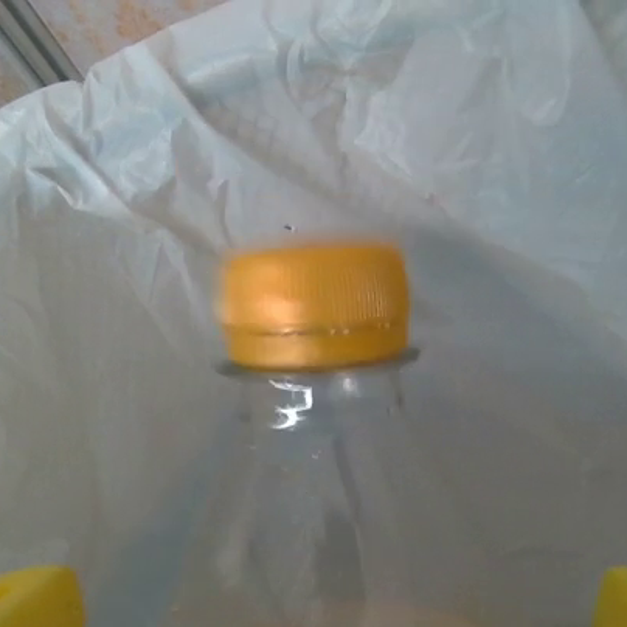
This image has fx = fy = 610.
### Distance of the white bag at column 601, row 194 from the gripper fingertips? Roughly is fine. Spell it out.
seventy-six millimetres

